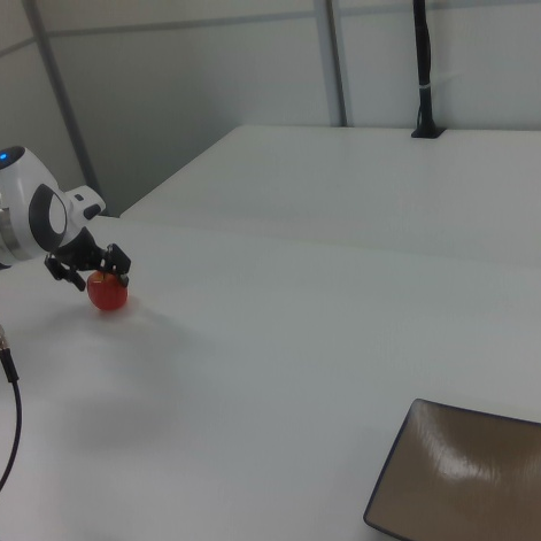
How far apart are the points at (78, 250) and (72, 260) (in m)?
0.022
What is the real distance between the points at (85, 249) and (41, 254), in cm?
15.8
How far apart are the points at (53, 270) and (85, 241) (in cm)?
12.1
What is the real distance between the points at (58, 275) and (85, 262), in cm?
8.4
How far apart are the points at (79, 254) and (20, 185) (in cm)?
20.0
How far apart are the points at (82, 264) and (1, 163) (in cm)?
26.9
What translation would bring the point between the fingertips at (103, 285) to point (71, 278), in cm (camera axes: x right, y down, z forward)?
-5.4, -1.4, -3.1
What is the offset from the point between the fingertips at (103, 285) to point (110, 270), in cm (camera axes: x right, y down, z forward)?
2.9, -2.9, -6.2
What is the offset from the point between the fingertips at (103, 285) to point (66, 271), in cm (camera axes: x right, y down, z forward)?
-6.7, -2.7, -2.4
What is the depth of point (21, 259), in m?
1.087
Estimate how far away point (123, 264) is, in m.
1.305
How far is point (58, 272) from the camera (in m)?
1.322
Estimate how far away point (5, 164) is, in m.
1.080
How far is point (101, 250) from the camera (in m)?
1.278
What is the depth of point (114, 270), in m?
1.305
